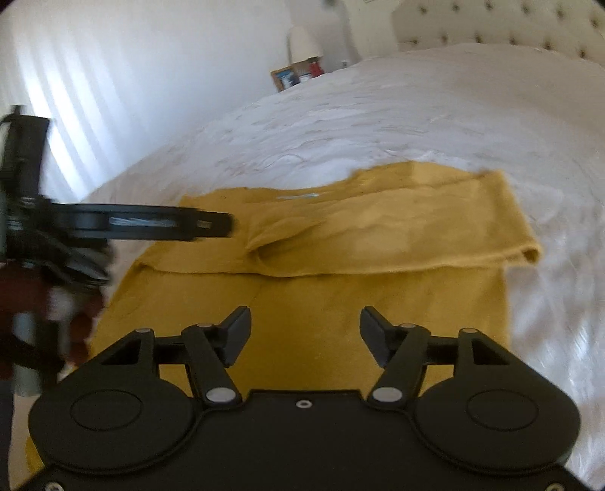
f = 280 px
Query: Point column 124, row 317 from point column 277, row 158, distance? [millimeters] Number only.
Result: 324
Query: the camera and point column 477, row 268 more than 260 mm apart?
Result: no
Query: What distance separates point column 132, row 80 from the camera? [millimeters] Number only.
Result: 1014
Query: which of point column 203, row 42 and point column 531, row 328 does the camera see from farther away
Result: point column 203, row 42
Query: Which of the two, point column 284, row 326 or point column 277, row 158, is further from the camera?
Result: point column 277, row 158
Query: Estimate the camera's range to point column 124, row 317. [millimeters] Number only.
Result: 240
